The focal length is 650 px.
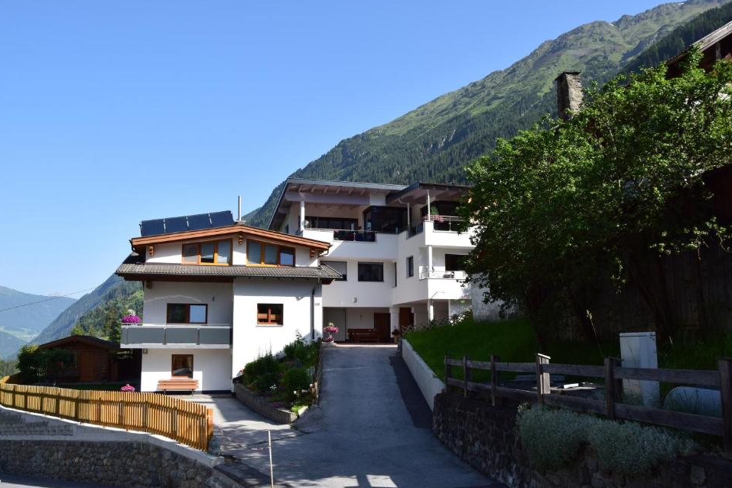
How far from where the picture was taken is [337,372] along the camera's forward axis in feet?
83.7

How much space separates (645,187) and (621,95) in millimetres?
2438

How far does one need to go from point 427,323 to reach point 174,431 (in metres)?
20.0

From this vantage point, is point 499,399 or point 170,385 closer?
point 499,399

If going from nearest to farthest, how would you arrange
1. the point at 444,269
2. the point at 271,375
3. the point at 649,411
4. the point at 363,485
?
the point at 649,411 → the point at 363,485 → the point at 271,375 → the point at 444,269

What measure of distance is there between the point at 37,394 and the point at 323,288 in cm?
1693

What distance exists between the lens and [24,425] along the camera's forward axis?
25.1 metres

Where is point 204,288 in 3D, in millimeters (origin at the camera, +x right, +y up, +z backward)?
(-7413, -2055, -29779)

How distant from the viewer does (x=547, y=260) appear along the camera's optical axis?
15.5 meters

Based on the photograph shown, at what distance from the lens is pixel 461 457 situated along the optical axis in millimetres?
14935

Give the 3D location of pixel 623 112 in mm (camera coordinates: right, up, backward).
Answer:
(5868, 3013, -14917)

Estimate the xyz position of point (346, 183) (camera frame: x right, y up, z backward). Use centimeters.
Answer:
(-120, 361, -3911)

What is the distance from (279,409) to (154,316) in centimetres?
1067

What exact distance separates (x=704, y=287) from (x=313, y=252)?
67.5 ft

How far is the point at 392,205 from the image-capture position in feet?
133

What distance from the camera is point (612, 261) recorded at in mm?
14524

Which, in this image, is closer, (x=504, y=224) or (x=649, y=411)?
(x=649, y=411)

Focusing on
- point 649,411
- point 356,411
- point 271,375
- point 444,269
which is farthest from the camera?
point 444,269

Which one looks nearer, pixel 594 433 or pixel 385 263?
pixel 594 433

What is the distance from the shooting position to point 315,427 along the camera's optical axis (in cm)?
1903

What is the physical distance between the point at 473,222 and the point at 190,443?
9.58 m

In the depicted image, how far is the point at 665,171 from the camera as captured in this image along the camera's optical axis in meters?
12.9

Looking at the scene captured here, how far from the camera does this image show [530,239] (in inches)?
597
